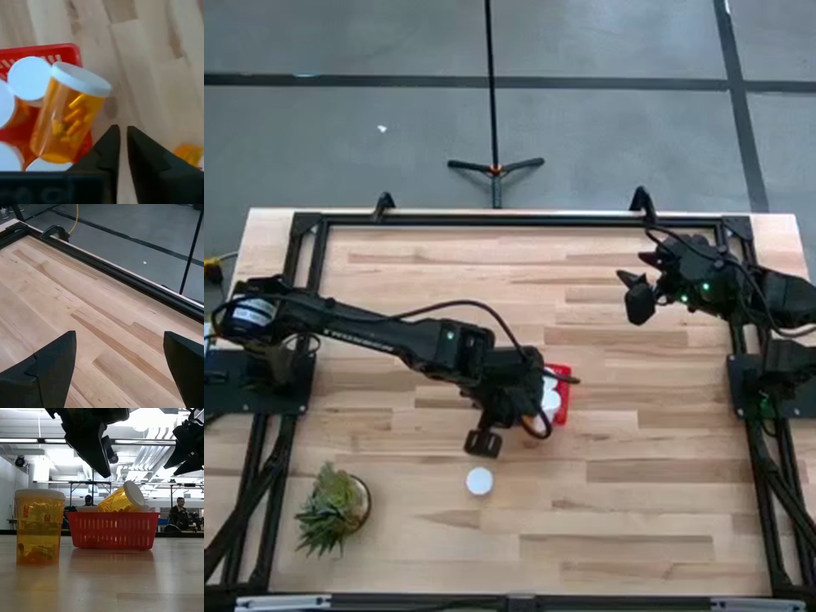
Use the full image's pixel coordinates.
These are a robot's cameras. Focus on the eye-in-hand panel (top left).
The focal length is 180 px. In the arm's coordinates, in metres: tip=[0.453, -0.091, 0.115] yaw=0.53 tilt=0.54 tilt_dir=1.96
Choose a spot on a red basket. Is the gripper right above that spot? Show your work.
Red basket: at (11, 54)
Going straight down, the gripper lands at: (109, 136)
Error right in the image ≈ -0.093 m
Error up in the image ≈ 0.072 m
Image right, in the arm's axes = (cos(yaw), sin(yaw)) = (cos(0.53), sin(0.53)) = (0.863, 0.506)
Image up, in the arm's axes = (-sin(yaw), cos(yaw)) = (-0.506, 0.863)
Move = error right × image right + error up × image up = -0.093 × (0.863, 0.506) + 0.072 × (-0.506, 0.863) = (-0.117, 0.015) m
Goal = tip + move = (0.453, -0.091) + (-0.117, 0.015) = (0.336, -0.076) m
Length of the move = √((-0.117)² + 0.015²) = 0.118 m
Lined up (within 0.02 m)? 0.118 ≥ 0.02, so no
